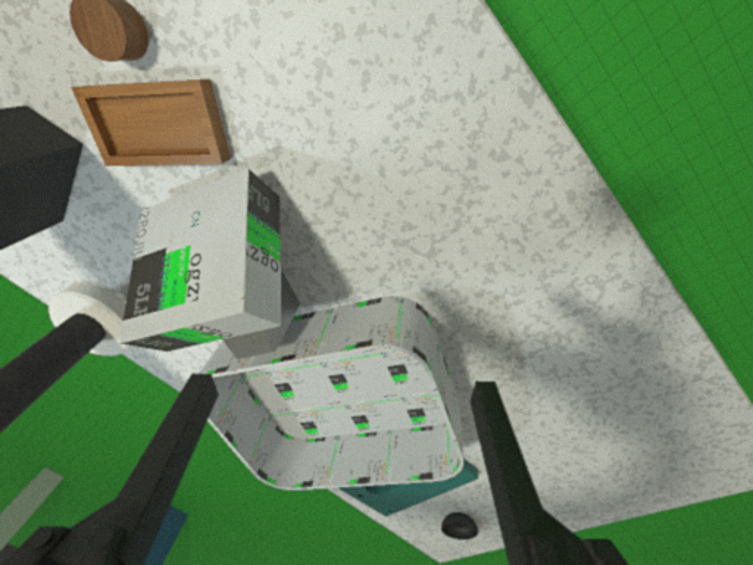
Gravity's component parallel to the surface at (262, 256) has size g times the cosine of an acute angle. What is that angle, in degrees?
0

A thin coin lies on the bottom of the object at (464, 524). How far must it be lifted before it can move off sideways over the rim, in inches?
0.5

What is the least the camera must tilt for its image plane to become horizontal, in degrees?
33

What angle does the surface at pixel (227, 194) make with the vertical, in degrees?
37

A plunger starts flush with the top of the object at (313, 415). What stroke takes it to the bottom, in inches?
2.6

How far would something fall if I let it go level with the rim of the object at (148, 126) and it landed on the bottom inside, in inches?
0.3

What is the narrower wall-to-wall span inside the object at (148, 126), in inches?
1.7

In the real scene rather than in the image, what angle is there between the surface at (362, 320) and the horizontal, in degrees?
90

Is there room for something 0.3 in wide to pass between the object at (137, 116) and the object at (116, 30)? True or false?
true

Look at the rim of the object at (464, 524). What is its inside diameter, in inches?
2.0

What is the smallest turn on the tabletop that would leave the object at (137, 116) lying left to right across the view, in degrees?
3

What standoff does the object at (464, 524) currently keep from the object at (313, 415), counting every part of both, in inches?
7.6

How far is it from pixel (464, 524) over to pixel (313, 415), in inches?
12.0

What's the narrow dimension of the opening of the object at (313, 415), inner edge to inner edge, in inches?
7.4

